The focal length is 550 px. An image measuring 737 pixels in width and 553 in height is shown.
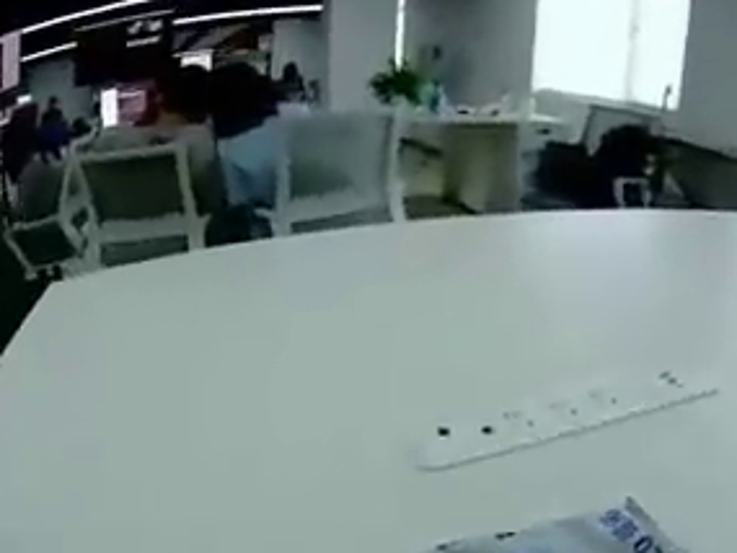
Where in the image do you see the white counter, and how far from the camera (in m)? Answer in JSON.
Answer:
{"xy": [386, 342], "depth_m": 0.546}

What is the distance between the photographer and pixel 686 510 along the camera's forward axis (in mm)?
296

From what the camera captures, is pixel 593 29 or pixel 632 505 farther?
pixel 593 29

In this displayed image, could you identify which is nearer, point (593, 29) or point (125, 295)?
point (125, 295)

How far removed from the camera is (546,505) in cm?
32.0

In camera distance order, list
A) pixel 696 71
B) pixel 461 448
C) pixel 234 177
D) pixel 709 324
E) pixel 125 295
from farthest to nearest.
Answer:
pixel 696 71
pixel 234 177
pixel 125 295
pixel 709 324
pixel 461 448

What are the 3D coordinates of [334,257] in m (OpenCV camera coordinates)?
(-0.049, -0.029, 0.800)

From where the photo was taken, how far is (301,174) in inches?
75.62

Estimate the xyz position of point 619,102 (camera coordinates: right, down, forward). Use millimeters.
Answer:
(1645, -1281, 3395)

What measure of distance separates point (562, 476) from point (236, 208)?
1764 millimetres

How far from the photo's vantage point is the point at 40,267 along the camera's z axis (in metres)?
2.291

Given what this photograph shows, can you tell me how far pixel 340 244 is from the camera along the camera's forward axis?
2.810ft

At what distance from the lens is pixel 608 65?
3.454 metres

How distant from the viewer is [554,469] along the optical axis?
0.353 m

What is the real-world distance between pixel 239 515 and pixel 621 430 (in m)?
0.298

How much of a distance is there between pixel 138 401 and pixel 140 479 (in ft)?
0.379

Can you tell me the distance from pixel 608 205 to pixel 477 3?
3540 mm

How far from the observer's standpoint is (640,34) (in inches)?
122.46
